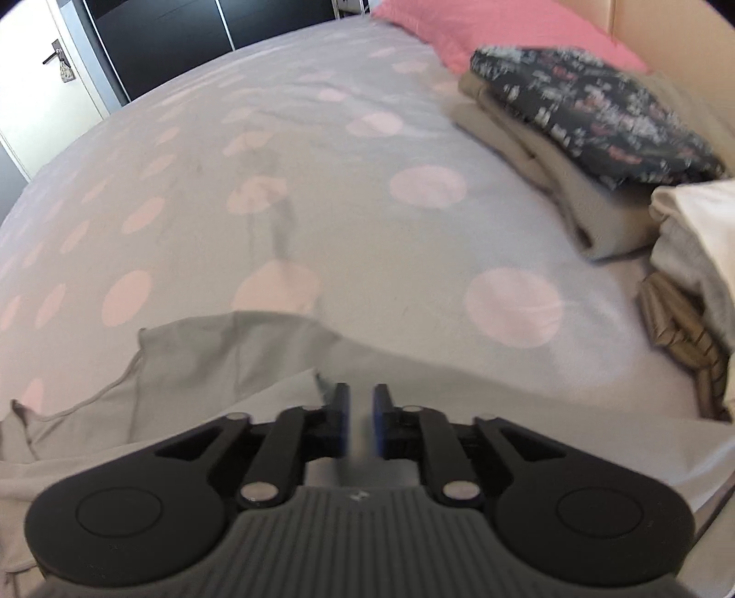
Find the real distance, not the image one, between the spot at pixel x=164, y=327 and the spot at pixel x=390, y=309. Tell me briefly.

My estimate is 7.1 inches.

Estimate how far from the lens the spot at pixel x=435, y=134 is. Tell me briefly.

About 14.8 inches from the camera.

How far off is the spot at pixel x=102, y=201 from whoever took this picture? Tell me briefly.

Close to 18.2 inches.

